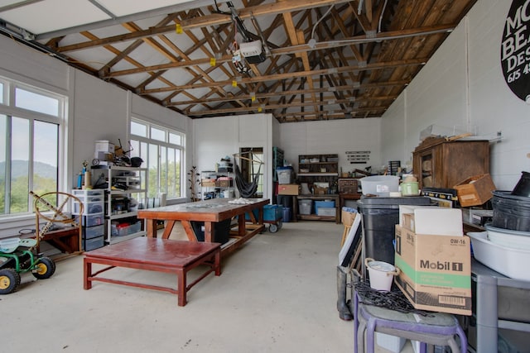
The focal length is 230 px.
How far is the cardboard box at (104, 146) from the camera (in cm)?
479.3
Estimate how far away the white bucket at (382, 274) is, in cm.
154.6
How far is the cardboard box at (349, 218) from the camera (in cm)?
317.6
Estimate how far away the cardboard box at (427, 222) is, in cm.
126.8
